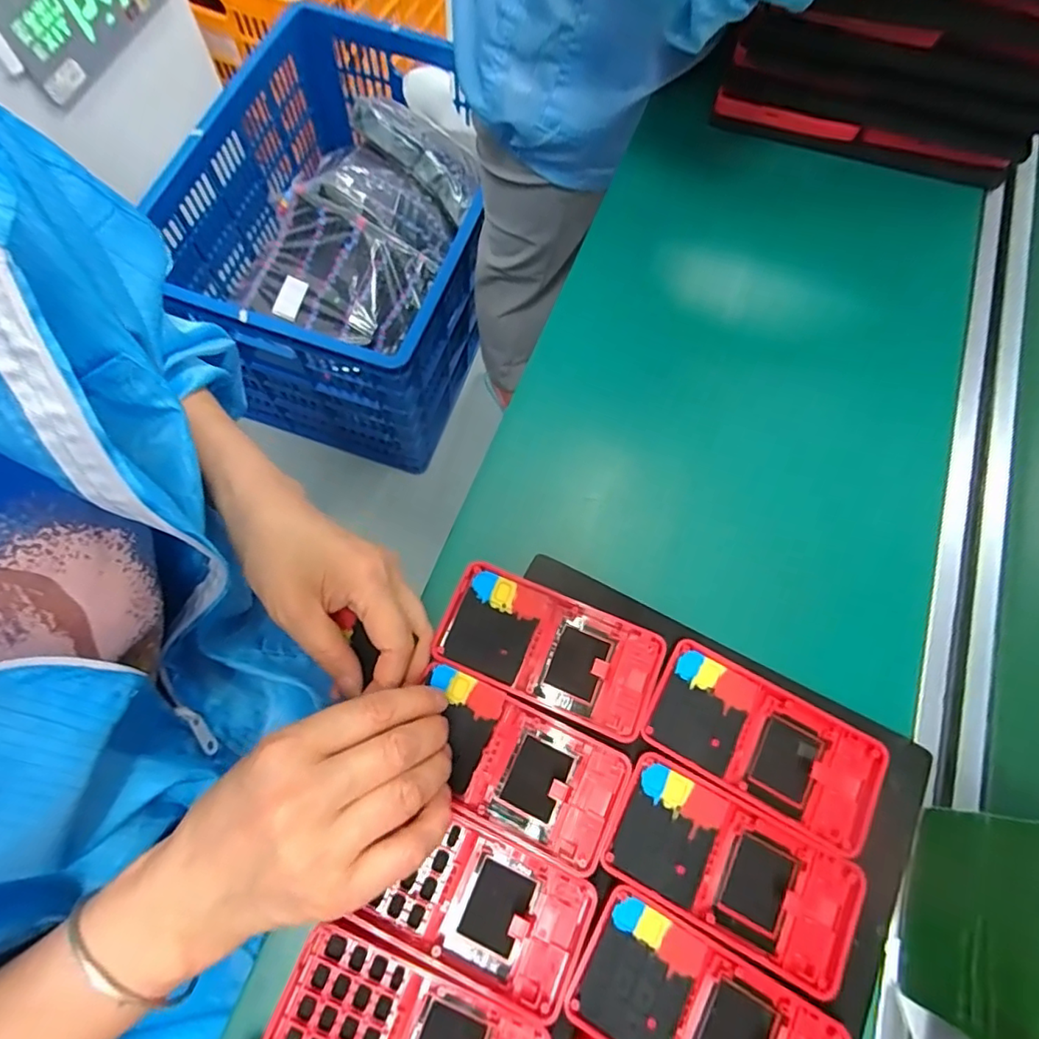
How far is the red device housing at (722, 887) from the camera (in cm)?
28.5
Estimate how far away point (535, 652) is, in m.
0.316
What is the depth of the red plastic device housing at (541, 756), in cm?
30.0
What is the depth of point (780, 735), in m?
0.301
